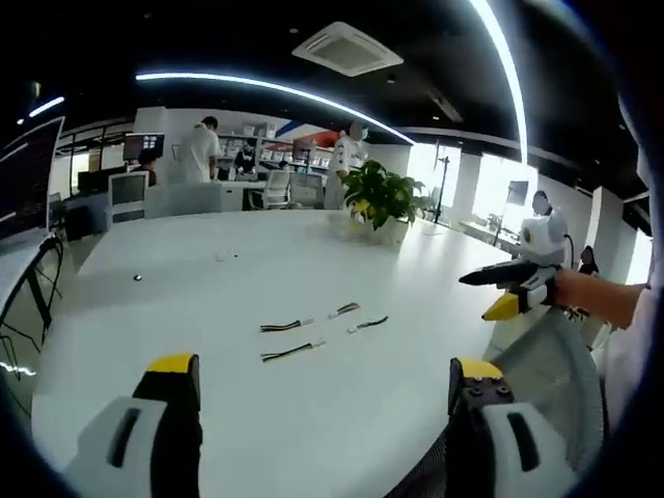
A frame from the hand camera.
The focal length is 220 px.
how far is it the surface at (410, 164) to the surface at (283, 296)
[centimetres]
625.1 centimetres.
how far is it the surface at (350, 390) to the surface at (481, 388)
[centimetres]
21.0 centimetres.
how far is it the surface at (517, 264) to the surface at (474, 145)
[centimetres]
581.5 centimetres.
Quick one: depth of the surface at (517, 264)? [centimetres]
24.3 centimetres.
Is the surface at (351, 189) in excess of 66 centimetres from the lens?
Yes.
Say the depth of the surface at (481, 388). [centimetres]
6.4 centimetres.
